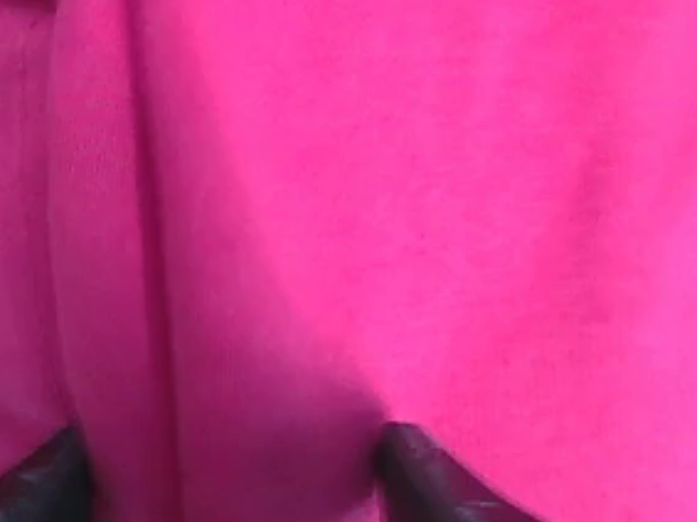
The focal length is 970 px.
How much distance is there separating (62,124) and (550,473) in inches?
3.92

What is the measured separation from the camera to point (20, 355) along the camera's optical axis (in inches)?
5.08

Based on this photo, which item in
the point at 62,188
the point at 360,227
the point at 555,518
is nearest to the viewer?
the point at 62,188

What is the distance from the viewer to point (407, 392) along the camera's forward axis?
15.1cm

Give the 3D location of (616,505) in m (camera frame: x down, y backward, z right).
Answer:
(0.043, -0.172, 0.047)

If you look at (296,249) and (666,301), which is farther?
(666,301)

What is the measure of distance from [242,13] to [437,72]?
0.035 metres

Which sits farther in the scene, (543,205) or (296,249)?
(543,205)

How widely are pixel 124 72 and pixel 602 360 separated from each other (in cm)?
9.5

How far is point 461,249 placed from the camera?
0.512 ft

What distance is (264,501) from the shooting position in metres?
0.133

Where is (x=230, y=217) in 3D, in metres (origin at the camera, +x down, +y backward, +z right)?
(-0.006, -0.128, -0.016)

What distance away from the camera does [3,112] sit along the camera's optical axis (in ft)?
0.402

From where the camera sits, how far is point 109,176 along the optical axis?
12.2 centimetres

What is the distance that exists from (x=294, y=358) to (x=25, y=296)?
38 millimetres

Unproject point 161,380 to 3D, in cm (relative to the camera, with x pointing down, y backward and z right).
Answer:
(1.6, -12.7, -2.5)

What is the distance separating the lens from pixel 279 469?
0.134 metres

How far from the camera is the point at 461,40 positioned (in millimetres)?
154

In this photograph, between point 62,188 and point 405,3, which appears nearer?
point 62,188

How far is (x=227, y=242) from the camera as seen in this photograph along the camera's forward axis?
127mm

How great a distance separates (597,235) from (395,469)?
62 millimetres

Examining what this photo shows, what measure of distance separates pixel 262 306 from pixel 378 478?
35 millimetres

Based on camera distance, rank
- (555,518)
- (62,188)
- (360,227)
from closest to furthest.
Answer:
(62,188)
(360,227)
(555,518)
